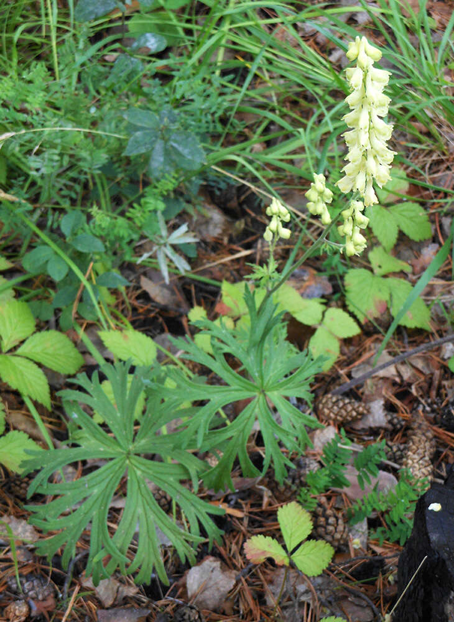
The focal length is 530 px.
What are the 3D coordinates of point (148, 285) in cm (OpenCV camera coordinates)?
(-43, -14, 297)

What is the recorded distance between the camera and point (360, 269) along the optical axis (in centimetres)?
287

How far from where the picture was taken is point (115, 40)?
11.1ft

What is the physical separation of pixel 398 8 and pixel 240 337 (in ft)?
7.20

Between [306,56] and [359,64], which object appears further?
[306,56]

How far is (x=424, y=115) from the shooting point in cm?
279

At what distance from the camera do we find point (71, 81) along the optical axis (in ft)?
9.08

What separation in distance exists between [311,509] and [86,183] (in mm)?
2169

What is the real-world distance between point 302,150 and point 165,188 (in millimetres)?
989

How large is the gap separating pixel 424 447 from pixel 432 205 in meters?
1.45

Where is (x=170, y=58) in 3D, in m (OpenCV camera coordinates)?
(-0.31, -1.39, 2.93)

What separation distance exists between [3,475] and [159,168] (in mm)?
1576

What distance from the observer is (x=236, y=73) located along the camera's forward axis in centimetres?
340

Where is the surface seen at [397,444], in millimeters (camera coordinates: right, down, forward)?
(769, 601, 2400)

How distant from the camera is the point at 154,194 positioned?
2758mm

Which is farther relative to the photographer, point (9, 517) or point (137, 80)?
point (137, 80)

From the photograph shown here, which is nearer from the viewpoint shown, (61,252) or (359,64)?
(359,64)

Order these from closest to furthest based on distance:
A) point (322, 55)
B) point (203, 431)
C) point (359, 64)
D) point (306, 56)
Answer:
point (359, 64), point (203, 431), point (306, 56), point (322, 55)

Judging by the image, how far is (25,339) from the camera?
272 centimetres

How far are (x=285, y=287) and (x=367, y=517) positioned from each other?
1.18m

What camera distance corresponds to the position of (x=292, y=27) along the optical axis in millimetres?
3113

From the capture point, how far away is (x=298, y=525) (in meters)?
2.01

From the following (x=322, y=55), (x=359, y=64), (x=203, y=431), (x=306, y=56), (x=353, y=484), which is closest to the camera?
(x=359, y=64)
